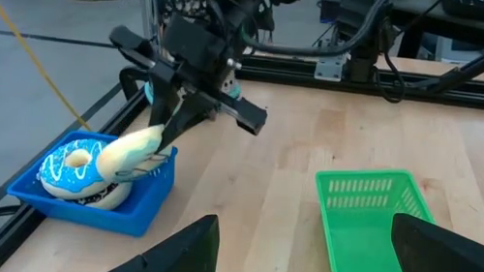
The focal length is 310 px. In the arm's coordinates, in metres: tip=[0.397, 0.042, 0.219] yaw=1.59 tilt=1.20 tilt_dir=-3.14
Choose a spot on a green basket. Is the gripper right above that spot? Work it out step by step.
Green basket: at (364, 196)
Going straight down, the gripper lands: below the picture
Gap right in the picture ≈ 0.105 m
Gap up in the picture ≈ 0.197 m
Picture right, in the arm's axes = (cos(yaw), sin(yaw)) = (cos(1.59), sin(1.59)) = (-0.019, 1.000)
Picture up, in the arm's axes = (-sin(yaw), cos(yaw)) = (-1.000, -0.019)
Move = gap right × picture right + gap up × picture up = 0.105 × (-0.019, 1.000) + 0.197 × (-1.000, -0.019) = (-0.199, 0.101) m
Goal = tip + move = (0.397, 0.042) + (-0.199, 0.101) = (0.198, 0.143) m
Distance to move = √((-0.199)² + 0.101²) = 0.223 m
Lined up (within 0.02 m)? 0.223 ≥ 0.02, so no
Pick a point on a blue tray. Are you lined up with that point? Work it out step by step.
Blue tray: at (128, 220)
Going straight down, the gripper lands: below the picture
Gap right in the picture ≈ -0.160 m
Gap up in the picture ≈ 0.144 m
Picture right, in the arm's axes = (cos(yaw), sin(yaw)) = (cos(1.59), sin(1.59)) = (-0.019, 1.000)
Picture up, in the arm's axes = (-sin(yaw), cos(yaw)) = (-1.000, -0.019)
Move = gap right × picture right + gap up × picture up = -0.160 × (-0.019, 1.000) + 0.144 × (-1.000, -0.019) = (-0.141, -0.163) m
Goal = tip + move = (0.397, 0.042) + (-0.141, -0.163) = (0.256, -0.121) m
Distance to move = √((-0.141)² + (-0.163)²) = 0.216 m
Lined up (within 0.02 m)? 0.216 ≥ 0.02, so no
